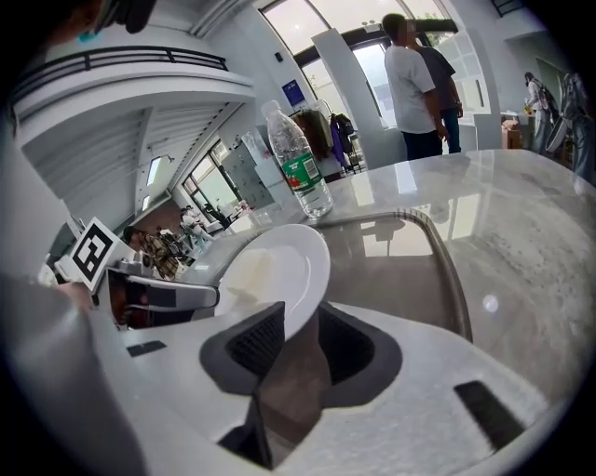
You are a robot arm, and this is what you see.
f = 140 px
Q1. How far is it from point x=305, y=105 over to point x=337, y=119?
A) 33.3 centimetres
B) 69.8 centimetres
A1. B

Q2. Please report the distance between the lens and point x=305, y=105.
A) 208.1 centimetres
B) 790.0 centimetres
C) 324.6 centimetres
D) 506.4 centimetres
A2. A

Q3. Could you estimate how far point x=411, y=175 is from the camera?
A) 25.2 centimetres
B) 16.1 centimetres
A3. A

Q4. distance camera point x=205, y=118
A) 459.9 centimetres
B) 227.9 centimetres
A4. B

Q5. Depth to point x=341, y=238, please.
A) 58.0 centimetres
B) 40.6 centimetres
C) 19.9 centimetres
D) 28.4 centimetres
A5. C

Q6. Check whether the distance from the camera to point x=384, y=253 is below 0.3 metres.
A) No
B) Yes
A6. B

